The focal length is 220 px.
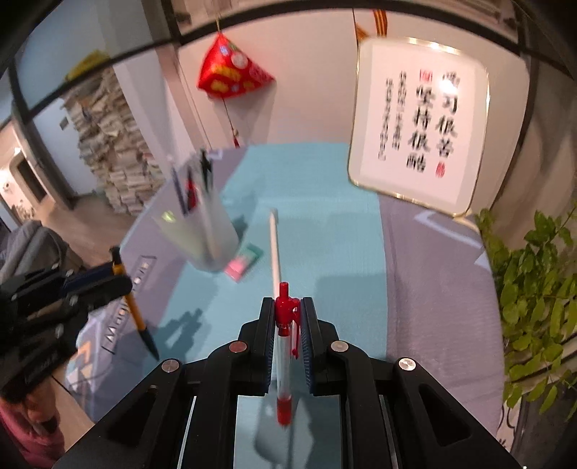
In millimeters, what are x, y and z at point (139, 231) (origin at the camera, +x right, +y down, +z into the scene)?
(-277, -29, 350)

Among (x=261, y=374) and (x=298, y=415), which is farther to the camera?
(x=298, y=415)

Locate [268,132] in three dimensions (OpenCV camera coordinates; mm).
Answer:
(-59, -360, 639)

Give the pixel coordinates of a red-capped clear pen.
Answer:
(285,343)

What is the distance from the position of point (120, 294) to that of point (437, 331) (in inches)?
10.98

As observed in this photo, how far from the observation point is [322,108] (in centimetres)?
53.2

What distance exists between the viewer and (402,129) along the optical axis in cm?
24.2

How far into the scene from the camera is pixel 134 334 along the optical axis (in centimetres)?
22.2

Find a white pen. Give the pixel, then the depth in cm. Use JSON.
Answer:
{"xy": [275, 245], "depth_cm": 26.9}

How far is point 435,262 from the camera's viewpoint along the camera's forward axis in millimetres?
220

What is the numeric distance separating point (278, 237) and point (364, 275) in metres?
0.116

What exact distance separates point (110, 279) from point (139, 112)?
0.795 metres

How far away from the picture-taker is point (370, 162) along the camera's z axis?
0.948ft

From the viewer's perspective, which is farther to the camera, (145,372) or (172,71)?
(172,71)

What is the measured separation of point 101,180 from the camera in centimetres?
112.5

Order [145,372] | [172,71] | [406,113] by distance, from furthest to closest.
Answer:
[172,71] → [406,113] → [145,372]

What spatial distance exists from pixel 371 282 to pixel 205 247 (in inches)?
7.27

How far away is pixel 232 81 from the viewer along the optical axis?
0.419 m

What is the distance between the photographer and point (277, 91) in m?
0.516
